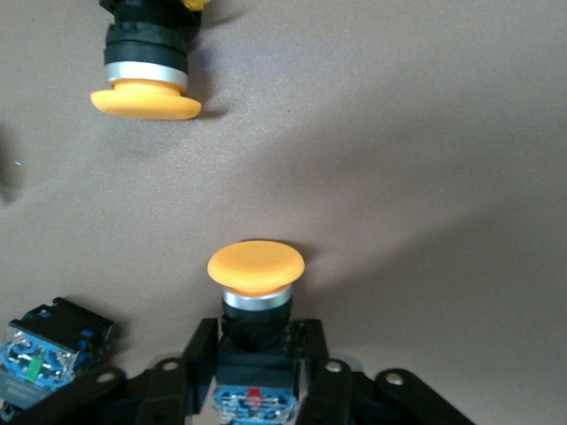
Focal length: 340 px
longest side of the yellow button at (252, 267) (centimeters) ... 3.9
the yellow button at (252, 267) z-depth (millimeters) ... 136
